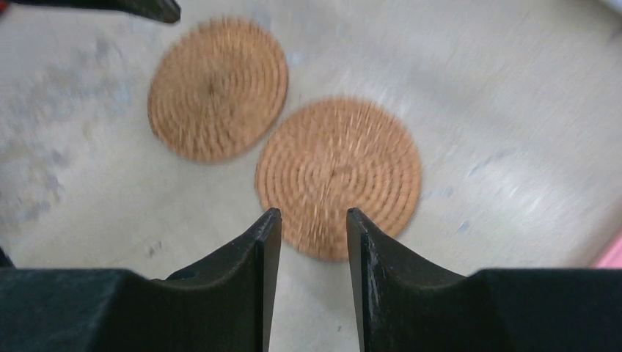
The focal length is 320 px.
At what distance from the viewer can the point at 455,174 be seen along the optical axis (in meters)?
0.180

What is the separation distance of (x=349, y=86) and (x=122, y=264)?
195 mm

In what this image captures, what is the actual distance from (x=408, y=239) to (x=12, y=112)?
0.334m

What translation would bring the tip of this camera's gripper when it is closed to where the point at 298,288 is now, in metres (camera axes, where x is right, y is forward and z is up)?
(-0.009, 0.037, -0.048)

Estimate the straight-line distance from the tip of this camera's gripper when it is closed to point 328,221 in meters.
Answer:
0.037

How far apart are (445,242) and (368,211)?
0.147 ft

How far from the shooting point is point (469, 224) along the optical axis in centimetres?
17.3

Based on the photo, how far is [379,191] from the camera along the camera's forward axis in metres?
0.182

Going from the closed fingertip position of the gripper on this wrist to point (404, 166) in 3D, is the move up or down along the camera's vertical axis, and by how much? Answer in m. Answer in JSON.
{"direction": "up", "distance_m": 0.024}

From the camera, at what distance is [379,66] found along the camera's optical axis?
0.663 ft

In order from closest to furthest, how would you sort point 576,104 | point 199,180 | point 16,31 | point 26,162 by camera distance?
point 576,104 < point 199,180 < point 26,162 < point 16,31

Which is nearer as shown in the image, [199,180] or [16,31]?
[199,180]

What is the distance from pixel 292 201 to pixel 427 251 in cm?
8.2

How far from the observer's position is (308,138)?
7.81 inches

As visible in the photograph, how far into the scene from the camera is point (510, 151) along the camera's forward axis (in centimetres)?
17.5

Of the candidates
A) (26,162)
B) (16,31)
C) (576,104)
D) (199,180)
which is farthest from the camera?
(16,31)

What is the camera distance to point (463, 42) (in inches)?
7.60

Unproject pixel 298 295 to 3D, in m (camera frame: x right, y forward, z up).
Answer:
(-0.011, 0.186, -0.066)

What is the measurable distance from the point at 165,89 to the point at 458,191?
0.212 metres

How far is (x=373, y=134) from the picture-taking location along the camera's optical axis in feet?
0.622

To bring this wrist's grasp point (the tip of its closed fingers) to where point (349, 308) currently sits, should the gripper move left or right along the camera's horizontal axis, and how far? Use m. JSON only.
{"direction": "right", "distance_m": 0.020}

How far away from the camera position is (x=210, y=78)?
225 mm

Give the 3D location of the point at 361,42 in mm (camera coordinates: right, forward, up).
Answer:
(29, 208, 91)

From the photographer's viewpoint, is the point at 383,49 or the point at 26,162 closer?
the point at 383,49

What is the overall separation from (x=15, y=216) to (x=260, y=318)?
0.265m

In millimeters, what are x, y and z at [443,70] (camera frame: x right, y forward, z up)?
(77, 193, 68)

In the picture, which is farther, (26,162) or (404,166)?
(26,162)
